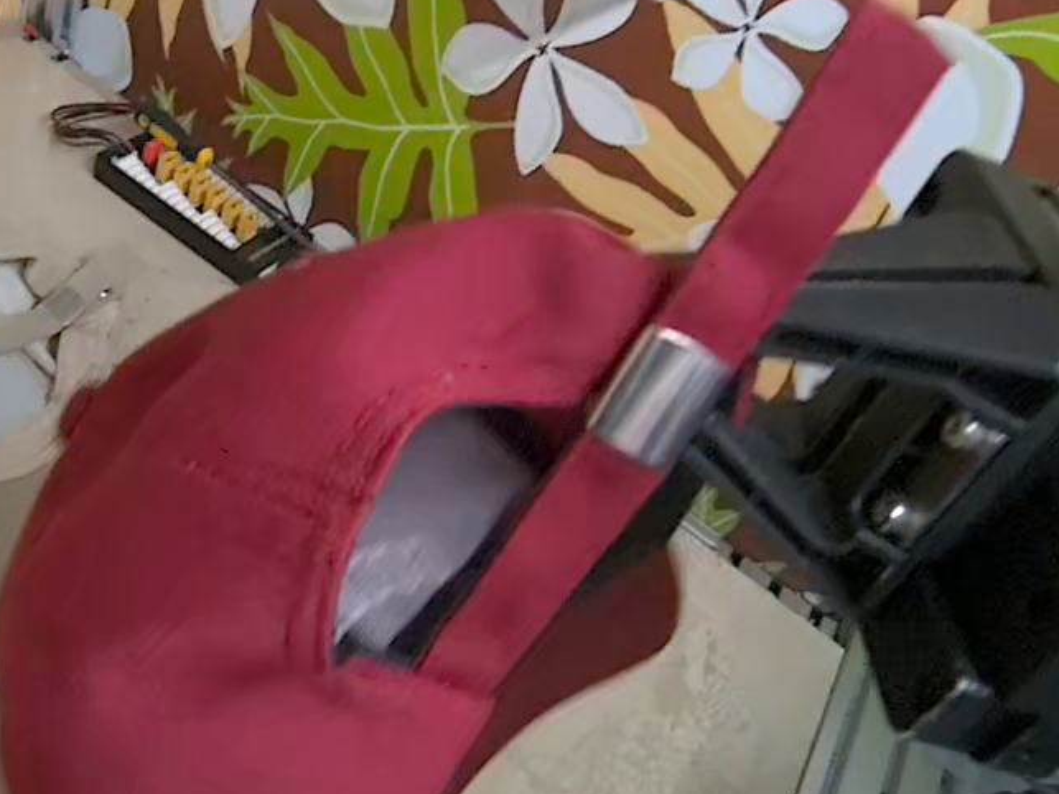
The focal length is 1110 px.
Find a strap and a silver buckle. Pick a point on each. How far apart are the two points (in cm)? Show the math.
Strap: pixel (788, 210), depth ≈ 18.0 cm
Silver buckle: pixel (653, 391), depth ≈ 18.1 cm
Gap in the image plane ≈ 3.5 cm
Depth gap = 18.1 - 18.0 = 0.1 cm
Distance = √(gap in the image plane² + depth gap²) = √(3.5² + 0.1²) = 3.5 cm
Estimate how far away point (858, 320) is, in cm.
18.9
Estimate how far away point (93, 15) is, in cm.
89.2
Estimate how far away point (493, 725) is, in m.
0.217
